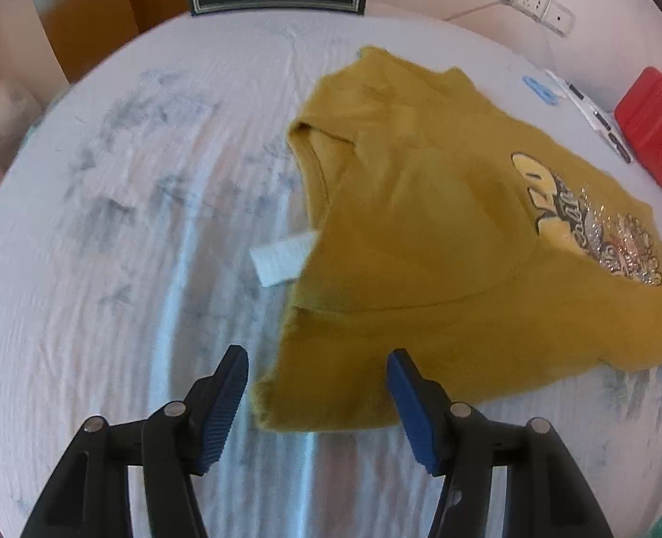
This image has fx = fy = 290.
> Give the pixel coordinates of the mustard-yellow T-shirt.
[434, 241]
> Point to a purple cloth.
can't see any purple cloth
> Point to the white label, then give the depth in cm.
[281, 258], 15.3 cm
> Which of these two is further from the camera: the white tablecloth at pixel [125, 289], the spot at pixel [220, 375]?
the white tablecloth at pixel [125, 289]
